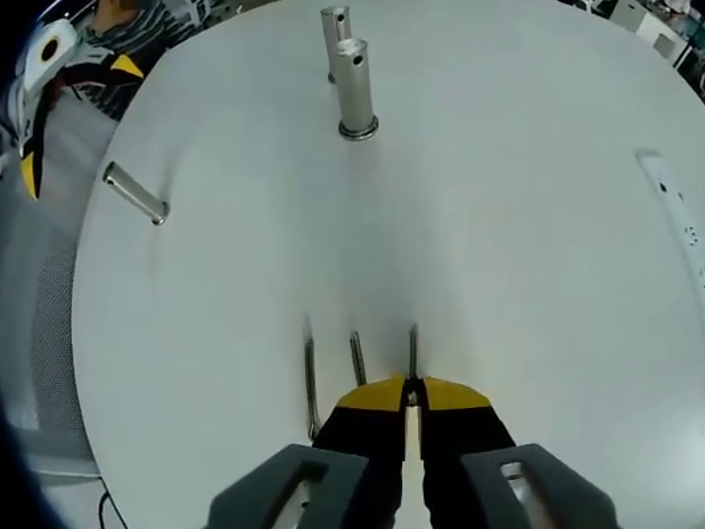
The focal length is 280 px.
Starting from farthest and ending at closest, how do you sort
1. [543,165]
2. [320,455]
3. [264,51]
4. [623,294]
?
[264,51]
[543,165]
[623,294]
[320,455]

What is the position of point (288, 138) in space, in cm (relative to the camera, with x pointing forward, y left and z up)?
(17.6, 4.6, 8.5)

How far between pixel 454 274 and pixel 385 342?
0.048m

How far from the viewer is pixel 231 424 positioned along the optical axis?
126mm

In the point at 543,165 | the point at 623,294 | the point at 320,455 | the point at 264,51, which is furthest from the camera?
the point at 264,51

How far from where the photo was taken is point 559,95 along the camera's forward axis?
16.5 centimetres

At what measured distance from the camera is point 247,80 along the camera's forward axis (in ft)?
0.700

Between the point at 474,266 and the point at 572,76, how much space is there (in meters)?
0.258

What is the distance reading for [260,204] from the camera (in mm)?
162

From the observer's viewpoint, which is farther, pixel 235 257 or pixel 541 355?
pixel 235 257

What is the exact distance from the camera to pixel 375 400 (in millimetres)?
91

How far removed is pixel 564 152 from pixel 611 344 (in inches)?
5.39

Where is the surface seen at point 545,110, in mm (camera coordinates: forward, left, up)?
(160, -148, 124)

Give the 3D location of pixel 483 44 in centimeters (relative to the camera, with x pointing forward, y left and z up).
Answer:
(19.6, -12.2, 22.4)

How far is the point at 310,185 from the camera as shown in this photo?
16.1 centimetres

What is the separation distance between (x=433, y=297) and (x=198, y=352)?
0.135m

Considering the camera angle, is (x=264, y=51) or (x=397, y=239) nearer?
(x=397, y=239)

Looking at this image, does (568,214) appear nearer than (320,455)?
No

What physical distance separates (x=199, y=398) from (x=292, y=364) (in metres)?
0.067

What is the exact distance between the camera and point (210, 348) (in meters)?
0.140

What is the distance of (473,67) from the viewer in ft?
0.600

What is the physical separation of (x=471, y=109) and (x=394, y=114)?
0.057m

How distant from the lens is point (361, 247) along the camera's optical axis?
0.474 ft
